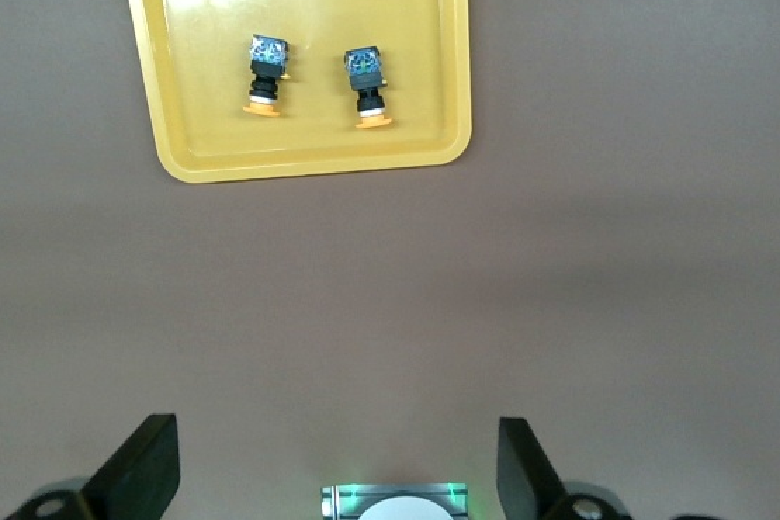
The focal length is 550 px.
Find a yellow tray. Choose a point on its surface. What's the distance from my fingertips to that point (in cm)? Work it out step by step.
Where the fingertips would meet: at (344, 429), depth ≈ 16.4 cm
Yellow tray: at (308, 159), depth ≈ 58.9 cm
Forward = object depth − fingertip depth = 58.9 − 16.4 = 42.5 cm
Right of the fingertips ≈ -6.7 cm
Down from the fingertips ≈ -13.7 cm
Straight-line distance = √(forward² + right² + down²) = √(42.5² + (-6.7)² + (-13.7)²) = 45.2 cm
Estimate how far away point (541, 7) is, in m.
0.56
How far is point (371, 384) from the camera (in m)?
0.69
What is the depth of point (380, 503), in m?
0.72
